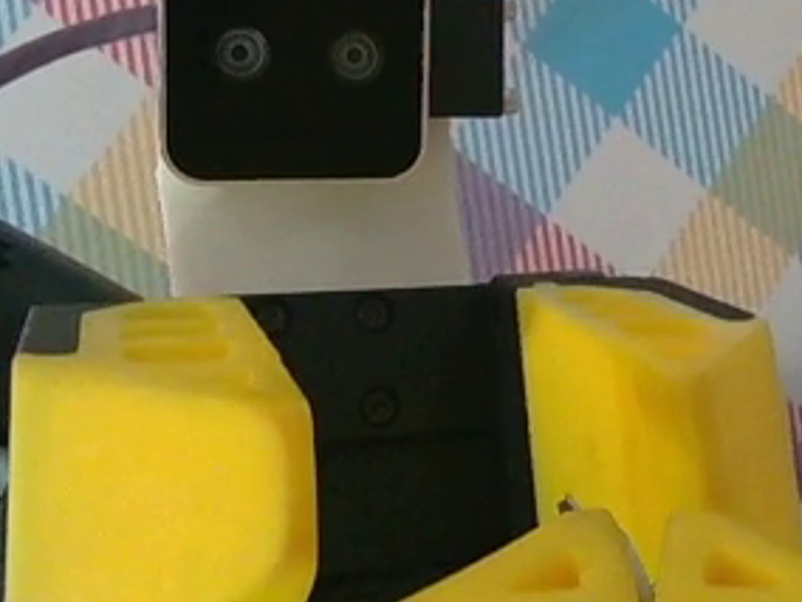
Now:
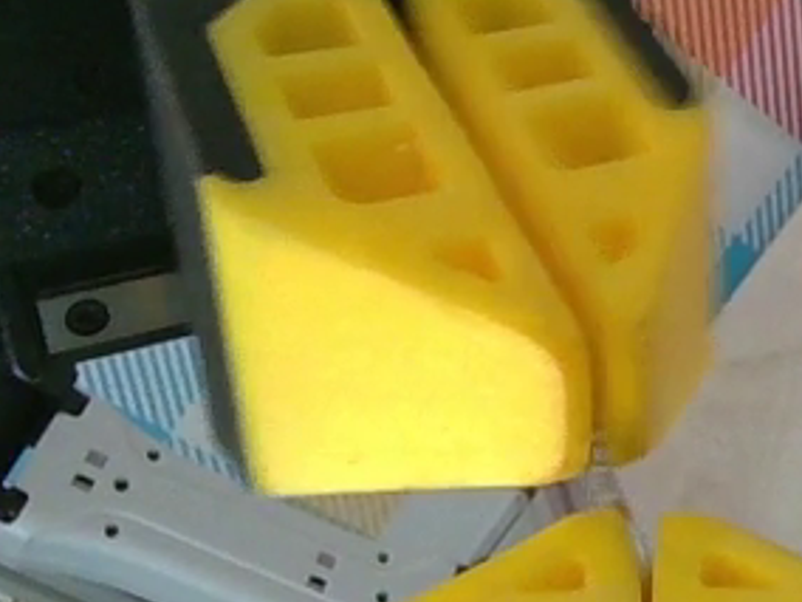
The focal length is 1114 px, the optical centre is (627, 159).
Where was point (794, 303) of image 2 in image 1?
out of view
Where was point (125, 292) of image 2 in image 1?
moved
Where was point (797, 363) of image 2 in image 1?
out of view
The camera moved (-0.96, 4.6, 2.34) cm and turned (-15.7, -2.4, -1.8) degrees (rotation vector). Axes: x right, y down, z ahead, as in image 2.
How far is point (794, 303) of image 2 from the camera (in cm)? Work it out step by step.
In image 1: out of view, so can't triangulate
Estimated depth ~ 71.1 cm
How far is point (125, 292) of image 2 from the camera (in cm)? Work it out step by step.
In image 1: it moved, so can't triangulate
Estimated depth ~ 15.8 cm
